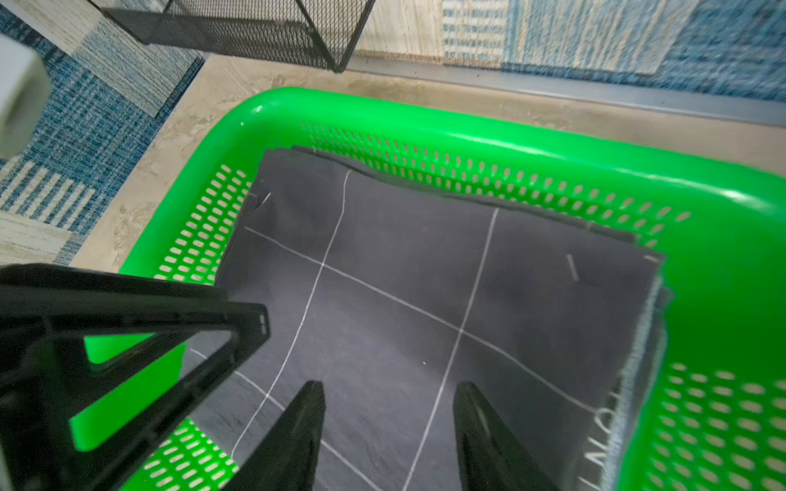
Does the grey cloth at 533,329 lie closer than 2 in to the tips of the claw?
Answer:
no
How far do I shift left or right to line up with the basket at 702,210, in inches? No need to be exact.
Answer:
6 in to the right
how far up or down should you move the gripper, in its own frame, to line up on the basket at 702,210, in inches? No need to be exact.
Answer:
2 in up
